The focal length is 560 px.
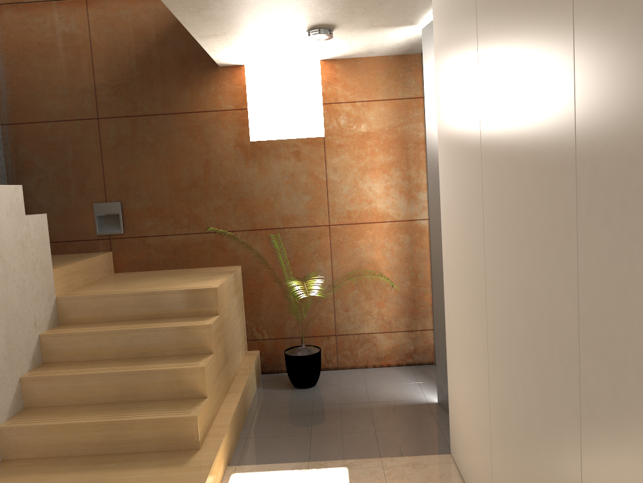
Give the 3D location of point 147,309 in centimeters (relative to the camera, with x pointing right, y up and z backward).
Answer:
(-113, -44, -360)

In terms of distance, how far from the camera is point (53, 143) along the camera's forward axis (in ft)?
14.8

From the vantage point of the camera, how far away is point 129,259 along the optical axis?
4584 millimetres

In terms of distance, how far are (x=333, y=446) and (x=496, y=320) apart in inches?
65.4

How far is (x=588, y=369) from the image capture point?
1.32 m

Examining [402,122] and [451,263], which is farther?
[402,122]

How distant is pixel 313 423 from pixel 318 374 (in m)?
0.67

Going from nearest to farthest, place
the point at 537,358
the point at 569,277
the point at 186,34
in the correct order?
the point at 569,277, the point at 537,358, the point at 186,34

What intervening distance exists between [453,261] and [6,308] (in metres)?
2.40

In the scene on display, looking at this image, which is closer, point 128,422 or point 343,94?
point 128,422

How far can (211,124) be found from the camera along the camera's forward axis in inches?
176

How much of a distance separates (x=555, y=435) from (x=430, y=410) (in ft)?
7.41

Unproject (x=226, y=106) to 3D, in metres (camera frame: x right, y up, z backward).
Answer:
(-0.76, 1.08, -4.46)

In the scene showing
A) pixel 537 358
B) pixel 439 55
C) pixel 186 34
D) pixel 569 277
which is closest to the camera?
pixel 569 277

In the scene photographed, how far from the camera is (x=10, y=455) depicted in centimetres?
292

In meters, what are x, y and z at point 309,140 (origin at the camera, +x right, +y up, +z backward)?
(-0.09, 0.81, -4.48)

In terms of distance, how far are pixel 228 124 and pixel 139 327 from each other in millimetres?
1858

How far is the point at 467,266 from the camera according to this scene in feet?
7.95

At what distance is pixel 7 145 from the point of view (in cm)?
450

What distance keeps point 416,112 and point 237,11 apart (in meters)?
1.84

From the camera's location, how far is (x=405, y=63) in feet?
14.5

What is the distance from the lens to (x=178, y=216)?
4543 millimetres

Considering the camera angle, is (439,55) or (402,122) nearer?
(439,55)
